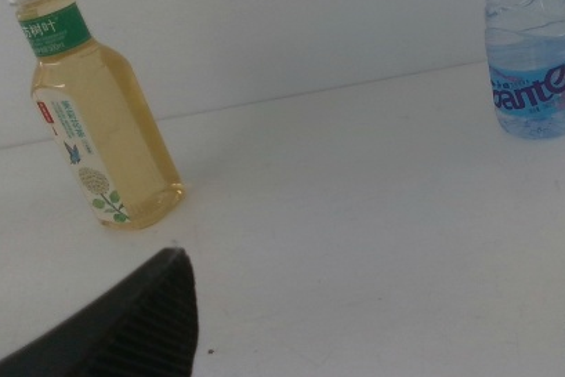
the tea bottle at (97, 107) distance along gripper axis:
32.0 centimetres
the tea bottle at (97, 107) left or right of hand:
left
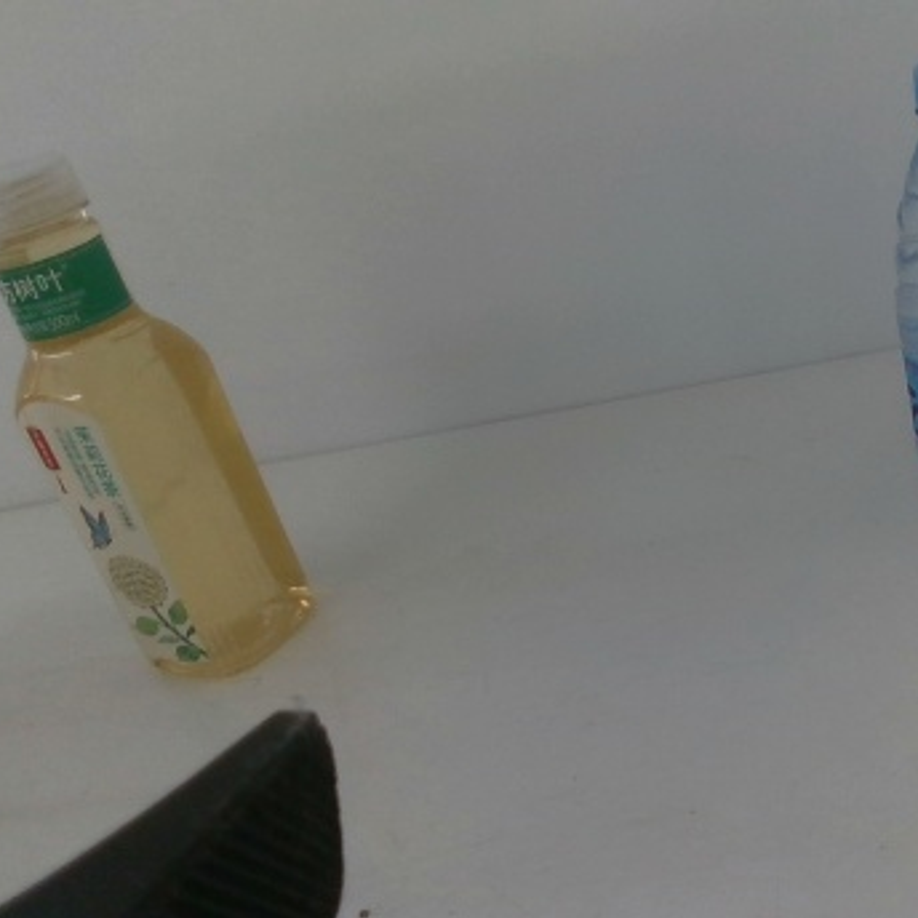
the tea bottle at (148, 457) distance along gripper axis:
31.8 centimetres
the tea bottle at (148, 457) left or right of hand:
left
